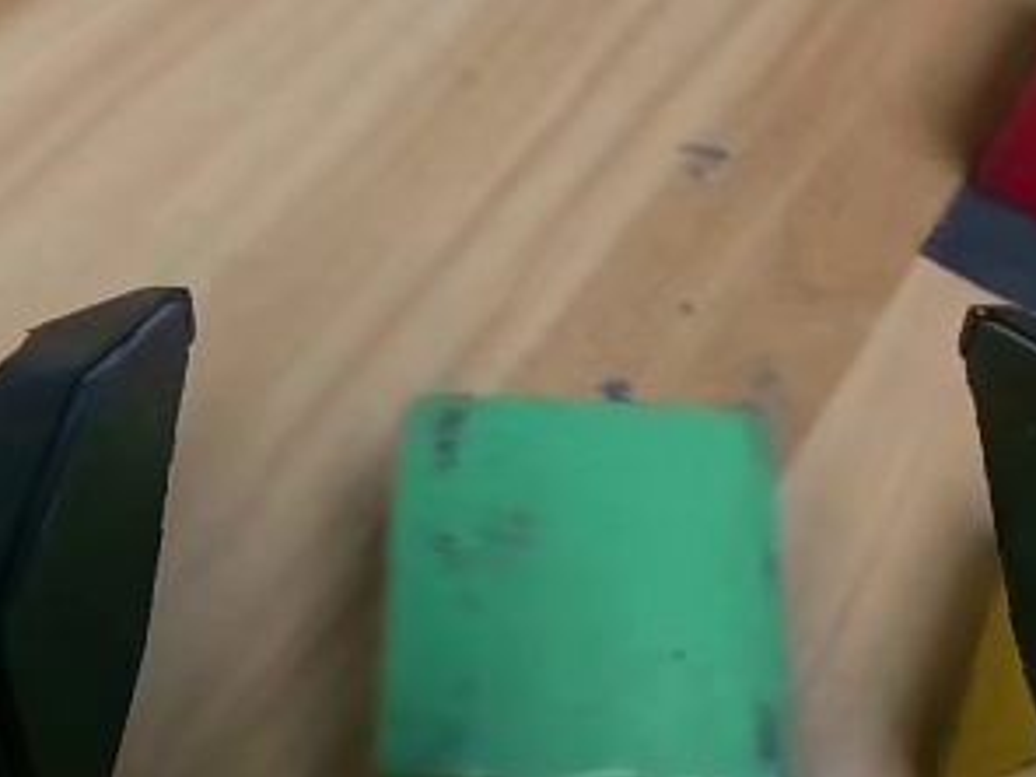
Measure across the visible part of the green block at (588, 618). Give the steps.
Actual size ~ 3.9 cm
Edge pixels: (383, 606), (785, 631)
Size in pixels = sqrt((785 - 383)**2 + (631 - 606)**2) = 403 px
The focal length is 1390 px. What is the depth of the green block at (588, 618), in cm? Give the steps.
Depth = focal length * actual size / size in pixels = 1390 * 3.9 / 403 = 13.5 cm
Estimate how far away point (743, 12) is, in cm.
22.5
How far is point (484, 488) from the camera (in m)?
0.139
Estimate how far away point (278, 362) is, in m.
0.189
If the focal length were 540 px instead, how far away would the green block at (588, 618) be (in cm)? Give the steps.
Depth = focal length * actual size / size in pixels = 540 * 3.9 / 403 = 5.2 cm
